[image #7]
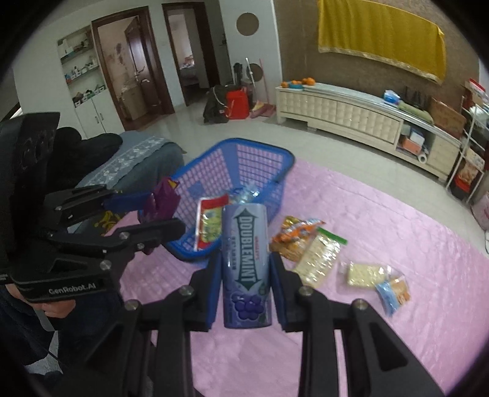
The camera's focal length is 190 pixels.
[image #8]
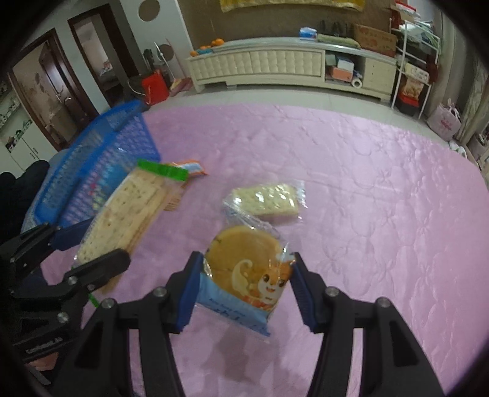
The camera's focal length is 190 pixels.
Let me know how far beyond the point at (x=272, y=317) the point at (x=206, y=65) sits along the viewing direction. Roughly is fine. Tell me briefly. 40 in behind.
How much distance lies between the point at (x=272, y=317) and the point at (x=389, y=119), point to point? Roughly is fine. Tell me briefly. Close to 56 in.
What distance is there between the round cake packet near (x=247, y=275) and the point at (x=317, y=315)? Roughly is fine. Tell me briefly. roughly 2 in
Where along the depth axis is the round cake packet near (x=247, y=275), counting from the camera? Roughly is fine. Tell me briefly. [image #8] I'd estimate 4 in.
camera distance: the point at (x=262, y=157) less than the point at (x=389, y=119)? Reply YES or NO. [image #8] YES.
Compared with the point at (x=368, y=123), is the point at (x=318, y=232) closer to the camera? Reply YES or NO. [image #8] YES.
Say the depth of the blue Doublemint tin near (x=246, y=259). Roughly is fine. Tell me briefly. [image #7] I'd estimate 4 in.
